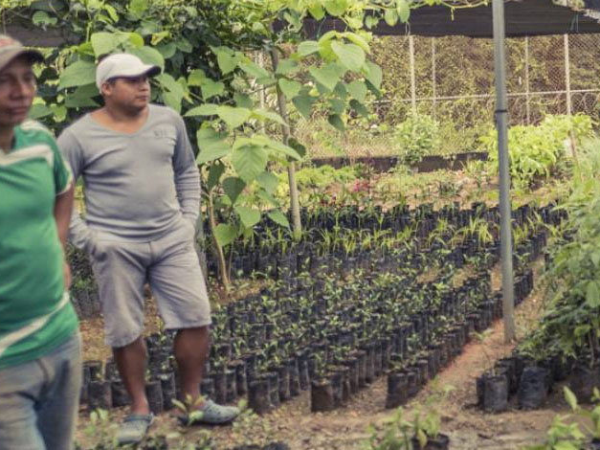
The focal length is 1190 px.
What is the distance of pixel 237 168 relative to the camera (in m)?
6.18

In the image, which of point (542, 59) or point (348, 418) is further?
point (542, 59)

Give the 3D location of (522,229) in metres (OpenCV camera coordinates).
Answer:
(1.76, 0.03, 9.43)

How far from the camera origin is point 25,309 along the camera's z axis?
2924mm

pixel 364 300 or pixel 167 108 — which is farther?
pixel 364 300

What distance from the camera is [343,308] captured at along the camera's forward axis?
673 centimetres

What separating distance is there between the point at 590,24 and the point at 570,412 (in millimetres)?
6488

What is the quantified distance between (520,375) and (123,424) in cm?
189

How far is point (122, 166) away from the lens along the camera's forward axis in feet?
15.6

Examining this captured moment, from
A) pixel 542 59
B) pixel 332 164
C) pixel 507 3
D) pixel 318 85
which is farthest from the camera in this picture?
pixel 542 59

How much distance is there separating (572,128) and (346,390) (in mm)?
8320

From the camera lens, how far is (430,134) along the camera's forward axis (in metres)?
15.3

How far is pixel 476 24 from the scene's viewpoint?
1114cm

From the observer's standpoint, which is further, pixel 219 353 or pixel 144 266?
pixel 219 353

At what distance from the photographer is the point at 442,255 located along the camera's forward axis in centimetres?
820

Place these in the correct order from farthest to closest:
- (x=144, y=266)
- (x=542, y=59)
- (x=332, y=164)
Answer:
(x=542, y=59) → (x=332, y=164) → (x=144, y=266)

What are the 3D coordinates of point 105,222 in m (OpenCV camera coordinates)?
(-0.79, -0.01, 4.82)

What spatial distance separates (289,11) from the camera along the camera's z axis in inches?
290

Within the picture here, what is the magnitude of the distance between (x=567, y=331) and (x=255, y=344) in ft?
5.42

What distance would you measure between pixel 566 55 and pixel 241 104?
10.0 meters

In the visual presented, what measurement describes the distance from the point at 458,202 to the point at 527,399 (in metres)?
5.48

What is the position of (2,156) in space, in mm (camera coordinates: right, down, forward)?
(-728, -167, 2904)

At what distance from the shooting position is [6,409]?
2918 mm
